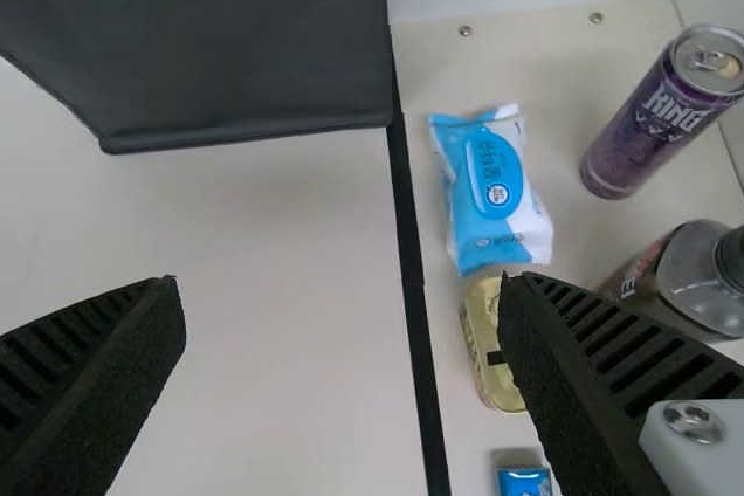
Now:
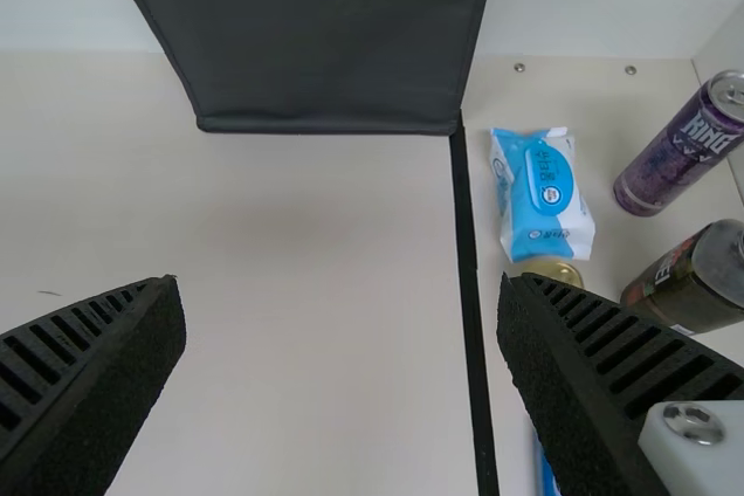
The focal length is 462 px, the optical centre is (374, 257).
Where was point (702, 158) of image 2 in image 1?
[672, 138]
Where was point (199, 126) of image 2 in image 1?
[103, 149]
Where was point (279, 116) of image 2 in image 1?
[187, 127]
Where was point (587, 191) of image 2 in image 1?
[548, 177]
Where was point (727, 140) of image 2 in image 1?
[698, 117]
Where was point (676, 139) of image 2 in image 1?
[639, 117]
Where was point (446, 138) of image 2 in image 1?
[382, 129]
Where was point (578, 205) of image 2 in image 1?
[530, 203]
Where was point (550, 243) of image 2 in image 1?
[503, 250]
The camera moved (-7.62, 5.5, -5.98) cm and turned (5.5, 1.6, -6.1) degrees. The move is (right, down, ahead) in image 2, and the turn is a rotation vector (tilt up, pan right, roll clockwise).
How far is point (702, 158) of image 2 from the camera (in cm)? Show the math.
In image 1: (672, 138)
Lens distortion: small
Corrected for the turn = (672, 138) rotated by (-5.5, -1.6, 6.1) degrees = (658, 216)
Shift in y = 216 - 158 = 58 px
Pixels from centre = 216 - 257 = -41 px
Depth = (focal length * move down - pixels from centre * move ahead) / shift = (462 * 5.5 - (-41) * (-5.98)) / 58 = (2541 - 245.18) / 58 = 2295.82 / 58 = 39.6 cm
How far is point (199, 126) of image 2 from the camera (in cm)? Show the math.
In image 1: (103, 149)
Lens distortion: small
Corrected for the turn = (103, 149) rotated by (-5.5, -1.6, 6.1) degrees = (102, 165)
Shift in x = 102 - 199 = -97 px
Pixels from centre = 102 - 374 = -272 px
Depth = (focal length * move right - pixels from centre * move ahead) / shift = (462 * (-7.62) - (-272) * (-5.98)) / (-97) = (-3520.44 - 1626.56) / (-97) = -5147 / (-97) = 53.1 cm
